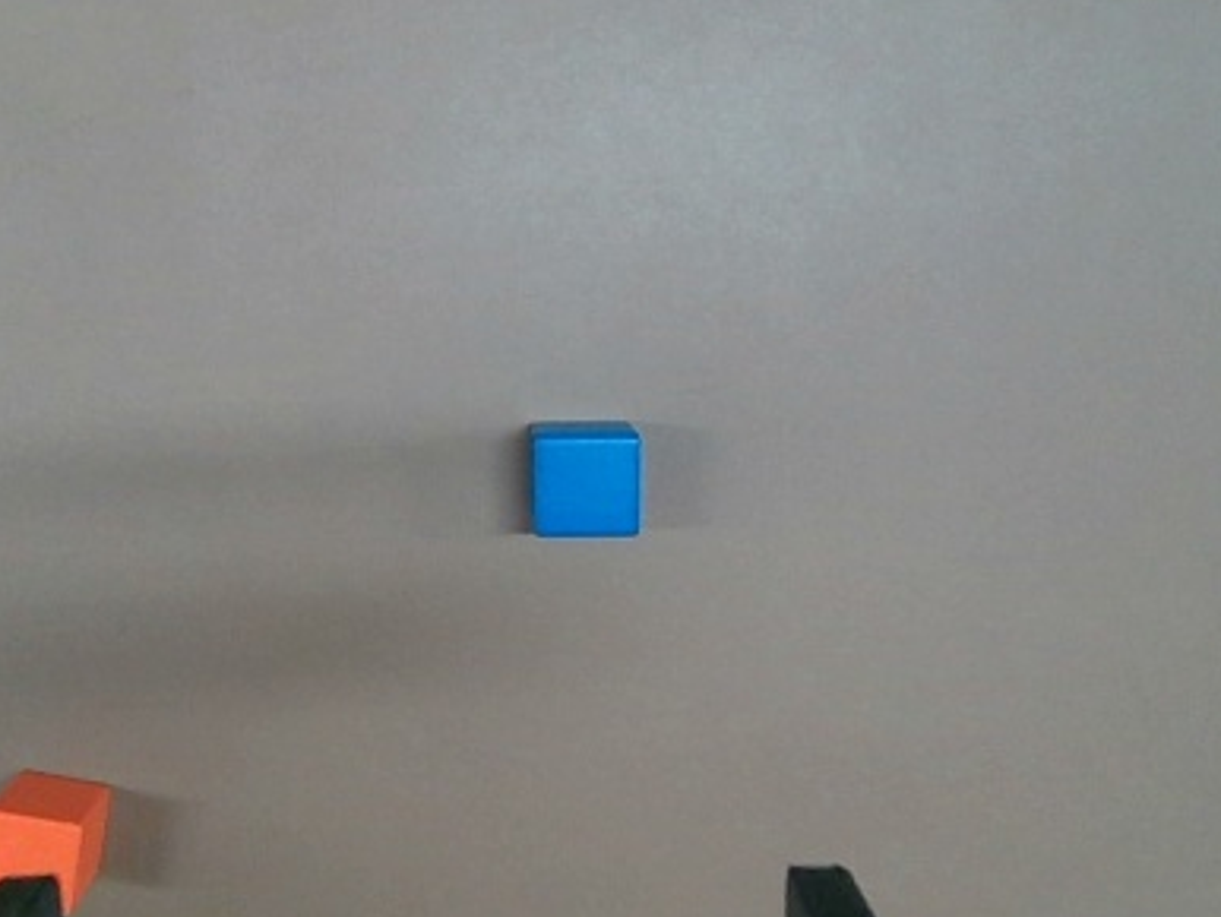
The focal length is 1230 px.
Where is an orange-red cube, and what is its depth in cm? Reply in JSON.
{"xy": [45, 820], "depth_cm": 59.9}
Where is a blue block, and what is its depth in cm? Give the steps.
Location: (586, 463)
Edges: (585, 425), (585, 535)
Size in pixels = 535 - 425 = 110 px
Real size ≈ 5.2 cm
Depth = focal length * real size / size in pixels = 1230 * 5.2 / 110 = 58.1 cm
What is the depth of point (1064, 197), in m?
0.60
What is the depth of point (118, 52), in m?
0.59
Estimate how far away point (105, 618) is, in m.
0.63
